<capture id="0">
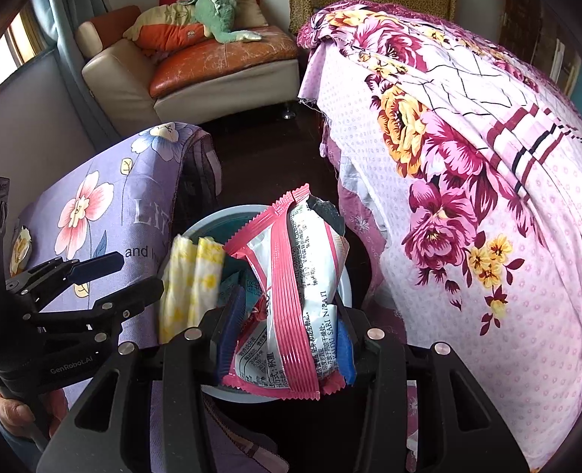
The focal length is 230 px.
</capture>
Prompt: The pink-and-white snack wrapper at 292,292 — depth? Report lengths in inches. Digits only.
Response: 3.8

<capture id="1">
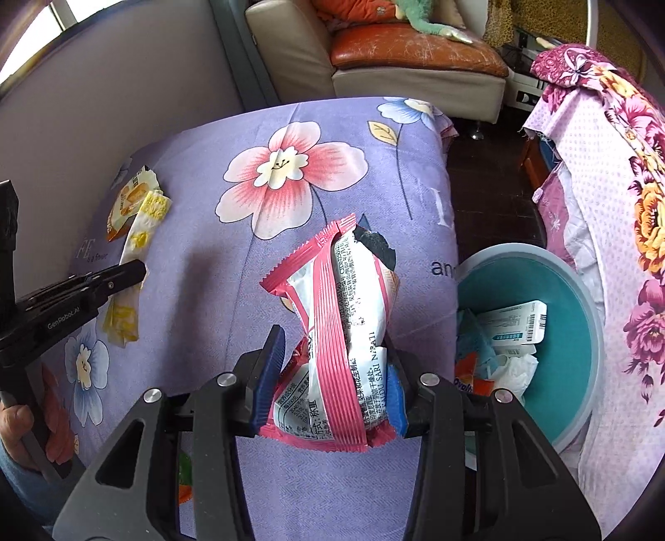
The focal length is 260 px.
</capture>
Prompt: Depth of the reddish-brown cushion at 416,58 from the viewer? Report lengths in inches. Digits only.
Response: 23.0

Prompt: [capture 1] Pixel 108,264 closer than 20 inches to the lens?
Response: Yes.

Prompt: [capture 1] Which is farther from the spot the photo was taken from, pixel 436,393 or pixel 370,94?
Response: pixel 370,94

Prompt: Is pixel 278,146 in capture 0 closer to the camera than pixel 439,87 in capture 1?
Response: No.

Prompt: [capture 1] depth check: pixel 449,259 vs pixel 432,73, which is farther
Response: pixel 432,73

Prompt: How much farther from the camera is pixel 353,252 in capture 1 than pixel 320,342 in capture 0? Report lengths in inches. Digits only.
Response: 0.8

